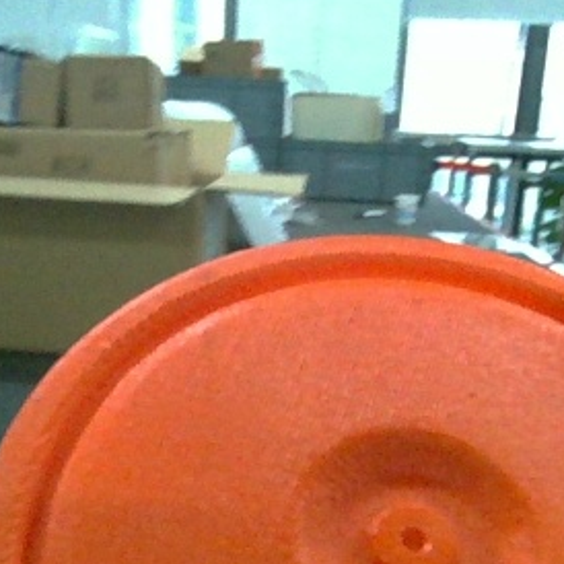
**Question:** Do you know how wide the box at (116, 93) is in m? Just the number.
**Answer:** 0.131

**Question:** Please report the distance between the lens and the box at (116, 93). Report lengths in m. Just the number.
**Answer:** 1.140

